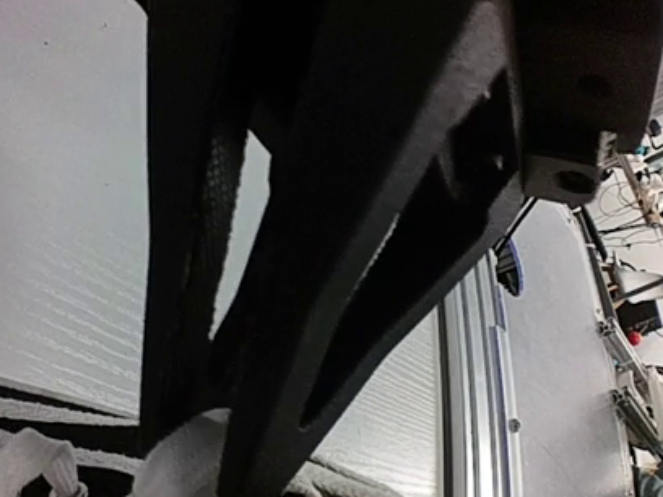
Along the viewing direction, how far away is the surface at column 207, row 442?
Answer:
Close to 8.4 centimeters.
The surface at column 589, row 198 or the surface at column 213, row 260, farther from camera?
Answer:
I'd go with the surface at column 589, row 198.
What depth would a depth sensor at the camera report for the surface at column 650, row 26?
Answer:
It's about 7.2 centimeters away.
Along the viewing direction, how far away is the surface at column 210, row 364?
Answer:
About 9.5 centimeters from the camera.
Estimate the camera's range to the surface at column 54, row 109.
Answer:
20.3 centimeters or so.
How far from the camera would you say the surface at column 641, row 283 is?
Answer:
That's 317.5 centimeters.
